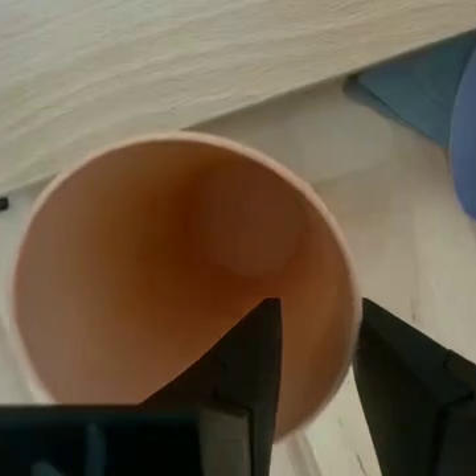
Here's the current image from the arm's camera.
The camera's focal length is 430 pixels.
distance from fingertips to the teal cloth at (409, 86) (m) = 0.13
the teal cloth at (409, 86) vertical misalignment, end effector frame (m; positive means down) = -0.05
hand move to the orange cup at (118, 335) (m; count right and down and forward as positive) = [-0.06, +0.01, +0.01]
